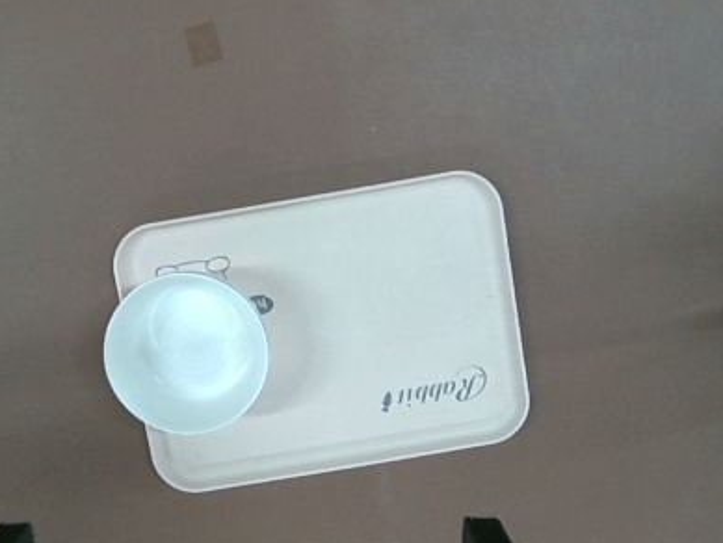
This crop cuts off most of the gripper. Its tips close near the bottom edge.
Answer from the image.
the tray near (380, 289) lateral side relative to the gripper: right
the tray near (380, 289) height off gripper centerline, wrist view (cm; positive means down): -0.4
camera depth of the tray near (380, 289) (cm): 57.0
